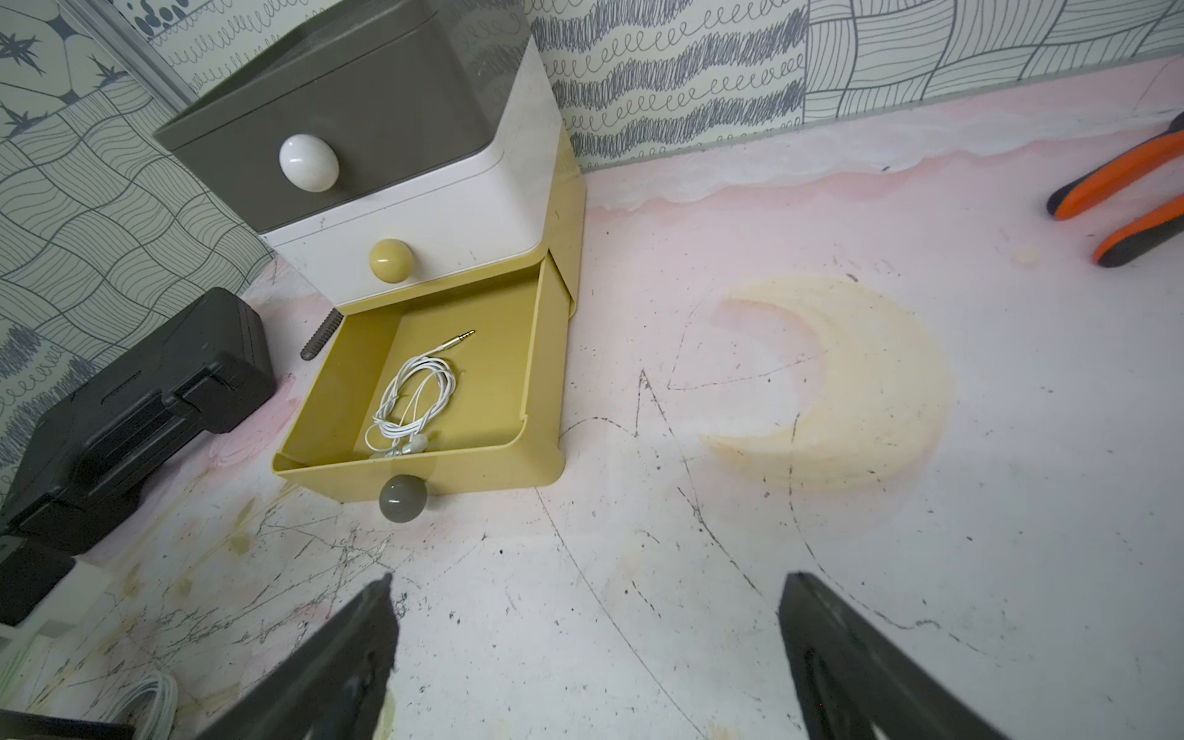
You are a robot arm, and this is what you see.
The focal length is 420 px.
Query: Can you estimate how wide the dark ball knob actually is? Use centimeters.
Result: Maybe 2.8 centimeters.
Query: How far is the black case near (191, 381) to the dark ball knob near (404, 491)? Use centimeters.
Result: I get 29.9 centimeters.
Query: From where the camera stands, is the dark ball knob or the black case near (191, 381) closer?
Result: It's the dark ball knob.
